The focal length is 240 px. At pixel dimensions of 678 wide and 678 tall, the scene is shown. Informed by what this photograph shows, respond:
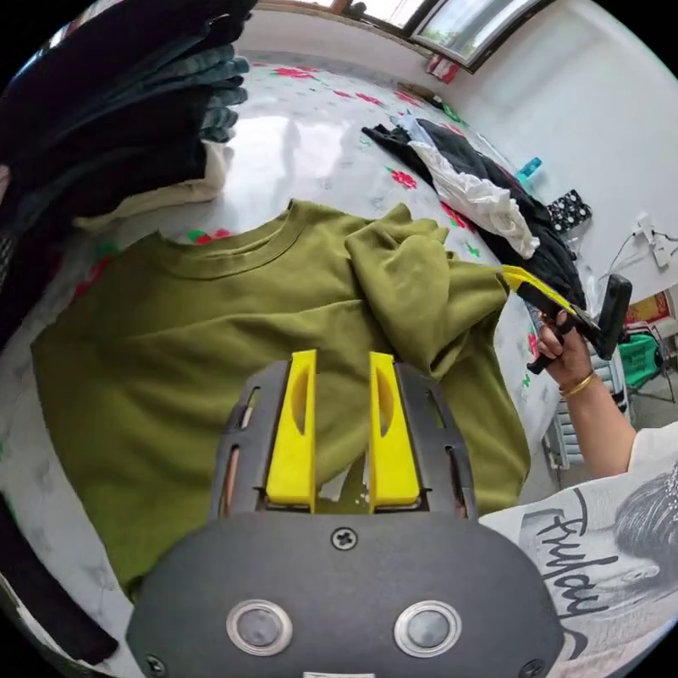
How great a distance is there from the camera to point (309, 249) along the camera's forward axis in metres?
0.398

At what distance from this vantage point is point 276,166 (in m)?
0.472

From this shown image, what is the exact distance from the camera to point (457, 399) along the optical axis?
38.8cm

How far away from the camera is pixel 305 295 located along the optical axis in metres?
0.362

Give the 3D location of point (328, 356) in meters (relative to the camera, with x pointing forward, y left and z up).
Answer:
(0.335, 0.014, -0.025)

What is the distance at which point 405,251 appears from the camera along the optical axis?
1.258 ft

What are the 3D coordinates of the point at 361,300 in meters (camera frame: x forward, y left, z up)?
(0.380, -0.035, 0.062)

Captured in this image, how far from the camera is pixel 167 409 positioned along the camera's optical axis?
0.242m

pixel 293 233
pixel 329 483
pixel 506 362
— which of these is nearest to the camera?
pixel 329 483

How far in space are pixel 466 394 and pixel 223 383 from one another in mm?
406

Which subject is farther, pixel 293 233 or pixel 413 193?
pixel 413 193

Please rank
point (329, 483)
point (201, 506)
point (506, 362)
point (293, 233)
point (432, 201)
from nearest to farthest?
point (201, 506)
point (329, 483)
point (293, 233)
point (506, 362)
point (432, 201)

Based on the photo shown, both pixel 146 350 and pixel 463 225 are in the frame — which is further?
pixel 463 225

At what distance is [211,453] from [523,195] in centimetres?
129.3

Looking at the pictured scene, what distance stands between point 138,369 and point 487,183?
1.024m

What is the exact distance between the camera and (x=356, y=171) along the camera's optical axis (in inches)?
21.91

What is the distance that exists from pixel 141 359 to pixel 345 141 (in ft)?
2.587

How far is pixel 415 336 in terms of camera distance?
33.3 cm

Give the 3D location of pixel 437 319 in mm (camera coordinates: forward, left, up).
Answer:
(335, -146, 30)

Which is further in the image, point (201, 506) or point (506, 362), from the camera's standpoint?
point (506, 362)

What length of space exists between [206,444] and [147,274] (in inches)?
10.50

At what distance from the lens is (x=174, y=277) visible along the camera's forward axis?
0.309m

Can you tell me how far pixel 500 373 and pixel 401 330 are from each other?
0.292 metres
